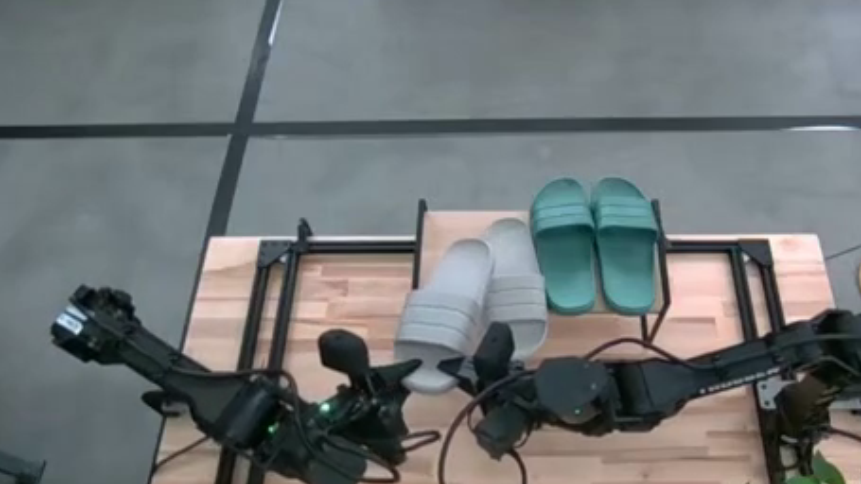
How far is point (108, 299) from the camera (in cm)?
68.7
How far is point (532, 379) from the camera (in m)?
0.701
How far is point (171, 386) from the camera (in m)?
0.632
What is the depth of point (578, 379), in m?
0.612
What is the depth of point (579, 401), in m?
0.600
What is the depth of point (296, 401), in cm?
65.1
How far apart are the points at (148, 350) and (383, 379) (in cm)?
25.0
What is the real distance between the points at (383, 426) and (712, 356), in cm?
36.9
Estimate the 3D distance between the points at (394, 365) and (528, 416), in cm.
18.2
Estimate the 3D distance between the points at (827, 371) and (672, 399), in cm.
17.0
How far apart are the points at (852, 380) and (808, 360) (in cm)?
7.0
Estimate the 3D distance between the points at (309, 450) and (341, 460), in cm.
3.4
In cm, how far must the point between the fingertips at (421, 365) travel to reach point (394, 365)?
3.6
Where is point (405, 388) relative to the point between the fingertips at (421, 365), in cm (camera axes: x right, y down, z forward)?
-1.6, 2.7, -2.3
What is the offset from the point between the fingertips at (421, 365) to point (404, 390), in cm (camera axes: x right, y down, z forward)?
-1.8, 2.9, -2.5
